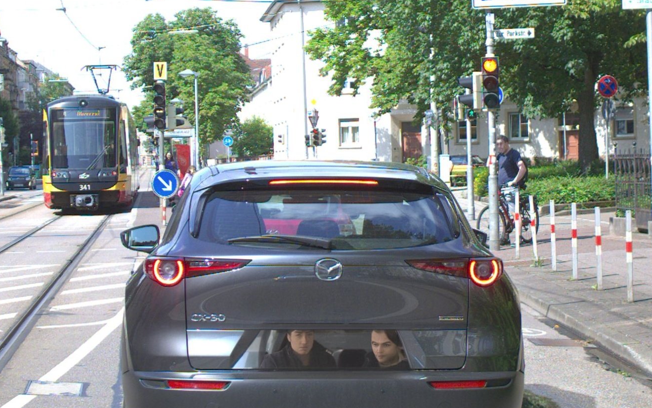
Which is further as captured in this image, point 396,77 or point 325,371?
point 396,77

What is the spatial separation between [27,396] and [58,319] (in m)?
5.18

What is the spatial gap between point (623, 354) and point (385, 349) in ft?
23.5

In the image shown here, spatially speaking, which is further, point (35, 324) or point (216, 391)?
point (35, 324)

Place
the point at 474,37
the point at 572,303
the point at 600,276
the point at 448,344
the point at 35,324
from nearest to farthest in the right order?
1. the point at 448,344
2. the point at 35,324
3. the point at 572,303
4. the point at 600,276
5. the point at 474,37

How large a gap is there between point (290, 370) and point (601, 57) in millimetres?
38656

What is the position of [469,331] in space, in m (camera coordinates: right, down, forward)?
(0.60, 0.53, 7.13)

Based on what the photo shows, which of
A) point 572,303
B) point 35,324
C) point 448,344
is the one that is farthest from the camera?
point 572,303

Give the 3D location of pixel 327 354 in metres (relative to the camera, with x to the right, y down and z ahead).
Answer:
(0.01, 0.63, 7.25)

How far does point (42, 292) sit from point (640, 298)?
6.98 meters

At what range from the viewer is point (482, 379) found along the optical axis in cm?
707

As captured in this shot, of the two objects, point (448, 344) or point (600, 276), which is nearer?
point (448, 344)

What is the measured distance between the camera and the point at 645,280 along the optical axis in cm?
1950

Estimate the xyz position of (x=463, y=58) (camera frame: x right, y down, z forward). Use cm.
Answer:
(382, -403, 4746)

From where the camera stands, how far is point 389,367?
7.18 metres

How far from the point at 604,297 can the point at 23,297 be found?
6.31 metres

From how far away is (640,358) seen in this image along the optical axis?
13.5m

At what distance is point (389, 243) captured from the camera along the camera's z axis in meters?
7.80

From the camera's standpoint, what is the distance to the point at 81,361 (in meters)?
13.0

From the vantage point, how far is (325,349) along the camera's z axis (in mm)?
7098

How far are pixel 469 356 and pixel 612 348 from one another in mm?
7743

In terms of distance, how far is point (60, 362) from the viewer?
12943 millimetres

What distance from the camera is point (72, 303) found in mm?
18180
